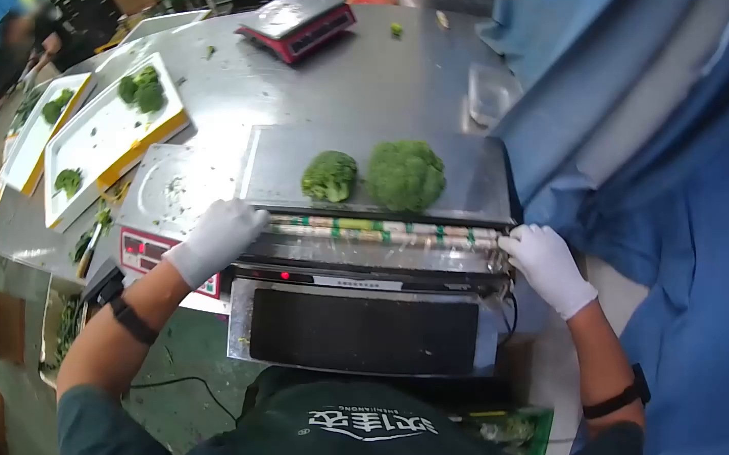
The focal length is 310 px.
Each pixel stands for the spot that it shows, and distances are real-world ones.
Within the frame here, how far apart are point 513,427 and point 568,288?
0.591 m

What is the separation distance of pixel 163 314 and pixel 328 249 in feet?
0.868

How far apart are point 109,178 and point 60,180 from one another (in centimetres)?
20.3

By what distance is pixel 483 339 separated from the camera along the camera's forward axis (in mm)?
503

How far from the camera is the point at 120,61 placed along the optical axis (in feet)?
3.140

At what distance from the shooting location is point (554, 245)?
39.6 centimetres

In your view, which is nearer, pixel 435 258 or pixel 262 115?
pixel 435 258

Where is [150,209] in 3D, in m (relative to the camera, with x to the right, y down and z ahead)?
(-0.461, -0.041, 0.564)

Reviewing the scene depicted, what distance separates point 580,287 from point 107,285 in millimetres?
631

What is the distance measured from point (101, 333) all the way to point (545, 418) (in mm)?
994

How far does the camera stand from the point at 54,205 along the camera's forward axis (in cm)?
62.1

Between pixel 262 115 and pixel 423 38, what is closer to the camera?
pixel 262 115

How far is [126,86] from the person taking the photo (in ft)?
2.449

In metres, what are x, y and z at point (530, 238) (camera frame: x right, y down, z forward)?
(0.245, 0.016, 0.415)

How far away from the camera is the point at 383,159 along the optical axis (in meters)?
0.440

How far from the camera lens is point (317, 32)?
81.4 cm

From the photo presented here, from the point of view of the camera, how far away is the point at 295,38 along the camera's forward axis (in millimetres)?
786

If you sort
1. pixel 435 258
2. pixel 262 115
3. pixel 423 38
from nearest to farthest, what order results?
pixel 435 258, pixel 262 115, pixel 423 38

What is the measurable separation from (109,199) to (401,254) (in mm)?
834

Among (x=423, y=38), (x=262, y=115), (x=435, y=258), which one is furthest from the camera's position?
(x=423, y=38)

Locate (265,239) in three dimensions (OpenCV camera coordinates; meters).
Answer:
(-0.167, 0.021, 0.509)

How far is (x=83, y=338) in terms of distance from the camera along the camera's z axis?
0.221m
